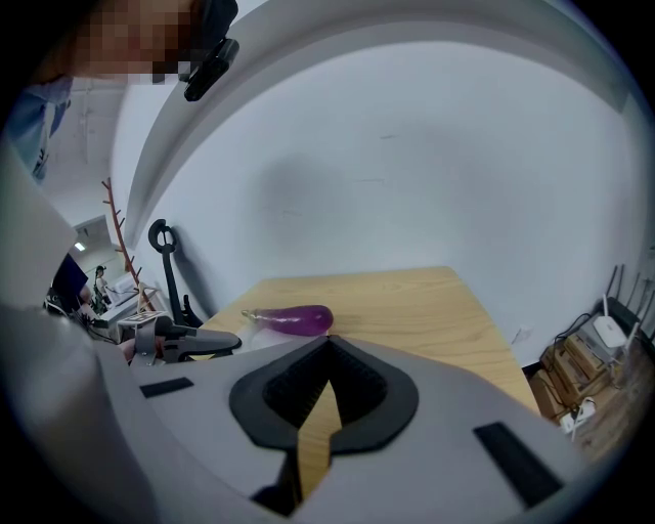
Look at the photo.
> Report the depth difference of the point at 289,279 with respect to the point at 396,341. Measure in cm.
About 31.2 cm.
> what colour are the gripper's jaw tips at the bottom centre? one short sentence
The jaw tips are black.
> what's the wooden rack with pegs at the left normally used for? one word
Hanging
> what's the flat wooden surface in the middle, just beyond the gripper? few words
a wooden tabletop
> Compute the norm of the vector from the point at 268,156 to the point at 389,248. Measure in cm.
That's roughly 42.0 cm.
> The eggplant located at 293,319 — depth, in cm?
About 22.3 cm from the camera.
